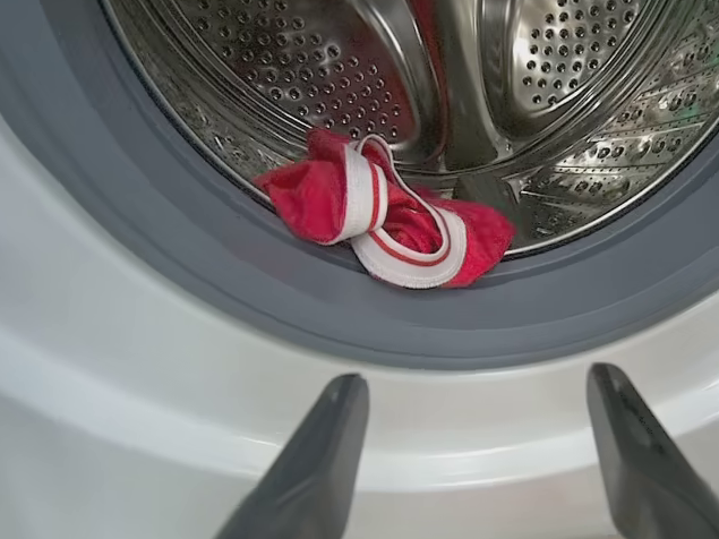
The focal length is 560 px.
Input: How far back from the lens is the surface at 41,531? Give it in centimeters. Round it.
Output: 30 centimeters.
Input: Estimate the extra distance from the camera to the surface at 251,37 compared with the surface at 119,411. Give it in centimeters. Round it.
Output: 22 centimeters.
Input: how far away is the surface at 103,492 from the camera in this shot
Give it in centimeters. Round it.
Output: 28 centimeters.
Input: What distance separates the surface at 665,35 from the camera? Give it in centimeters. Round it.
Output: 45 centimeters.
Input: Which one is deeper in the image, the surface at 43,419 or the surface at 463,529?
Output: The surface at 463,529.
